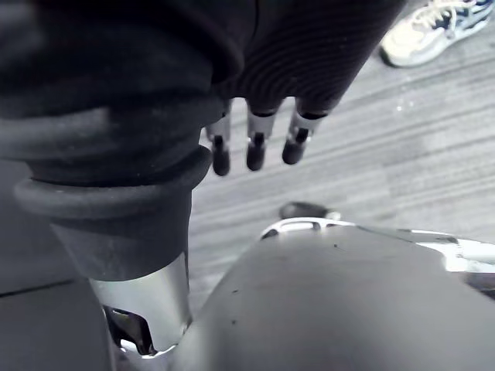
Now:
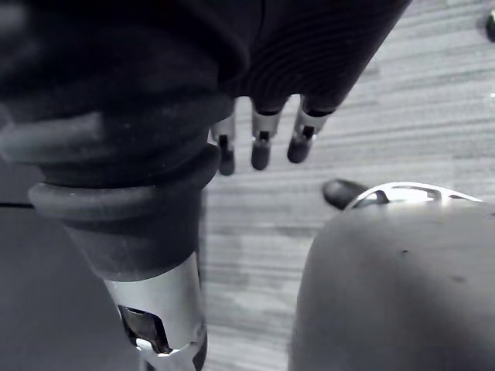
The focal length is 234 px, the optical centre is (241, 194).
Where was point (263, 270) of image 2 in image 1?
hidden
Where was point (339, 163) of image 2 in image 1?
[289, 188]
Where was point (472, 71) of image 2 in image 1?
[378, 92]
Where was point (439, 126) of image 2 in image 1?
[363, 141]
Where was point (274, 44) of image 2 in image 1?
on the gripper
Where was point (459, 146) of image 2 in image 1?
[384, 155]
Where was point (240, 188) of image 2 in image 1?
[202, 230]
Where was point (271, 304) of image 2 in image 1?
hidden
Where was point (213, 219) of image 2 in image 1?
hidden
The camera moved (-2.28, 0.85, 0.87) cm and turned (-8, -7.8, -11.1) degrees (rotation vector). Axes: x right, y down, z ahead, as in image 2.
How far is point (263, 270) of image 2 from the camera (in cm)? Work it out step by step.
Same point in image 1: hidden, so can't triangulate
Depth by eye: about 61.6 cm
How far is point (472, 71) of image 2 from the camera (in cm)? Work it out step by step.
Same point in image 1: (378, 92)
Lens distortion: too large to triangulate
Depth by eye: about 47.3 cm
